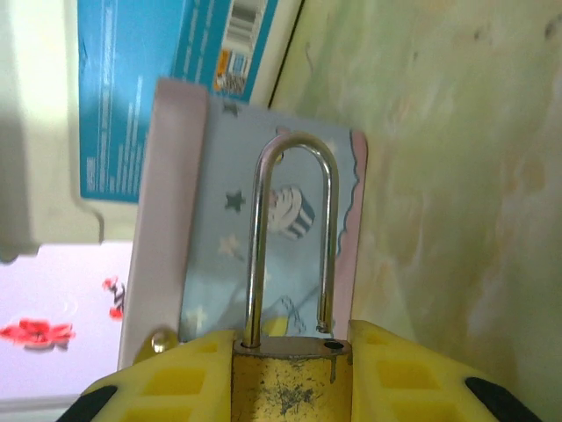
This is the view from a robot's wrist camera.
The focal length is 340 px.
What is the range offset of the spot at pixel (422, 109) behind the spot at pixel (505, 199)?
a: 5.6 cm b: 2.7 cm
Answer: b
Is the spot at pixel (108, 312) farther from the camera than the spot at pixel (449, 220)?
a: Yes b: No
Answer: a
Depth to the spot at pixel (116, 42), please.
a: 18.6 cm b: 37.3 cm
Answer: a
